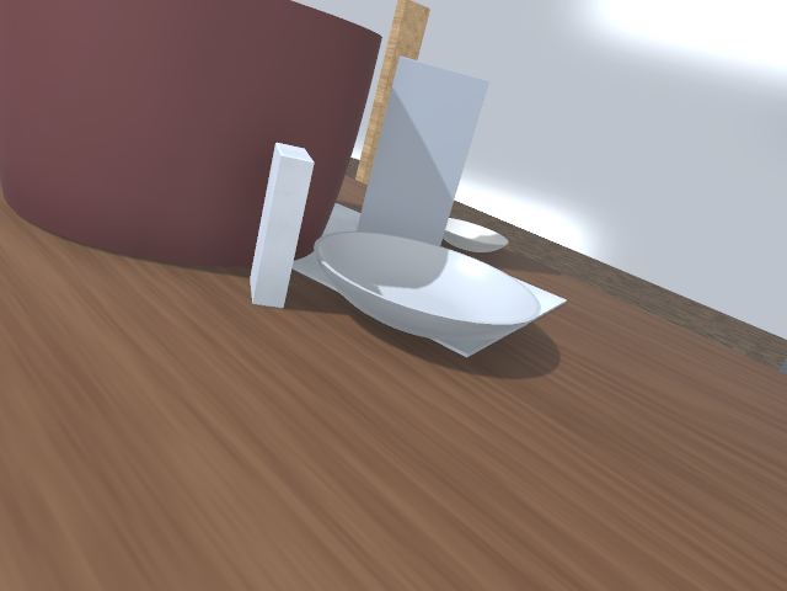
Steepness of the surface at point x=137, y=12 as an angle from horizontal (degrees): 89
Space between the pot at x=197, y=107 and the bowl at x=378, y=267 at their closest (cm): 2.0
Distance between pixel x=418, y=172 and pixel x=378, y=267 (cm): 12.4
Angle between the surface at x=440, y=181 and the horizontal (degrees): 90
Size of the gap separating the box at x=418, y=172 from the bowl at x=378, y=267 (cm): 7.4
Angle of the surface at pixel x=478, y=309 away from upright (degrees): 64
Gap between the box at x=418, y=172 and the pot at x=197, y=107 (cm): 2.9
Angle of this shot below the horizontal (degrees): 20
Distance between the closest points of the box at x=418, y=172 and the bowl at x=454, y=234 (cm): 1.9
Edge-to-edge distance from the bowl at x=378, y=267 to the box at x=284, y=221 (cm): 1.4
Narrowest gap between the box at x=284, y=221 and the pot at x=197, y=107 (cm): 0.6
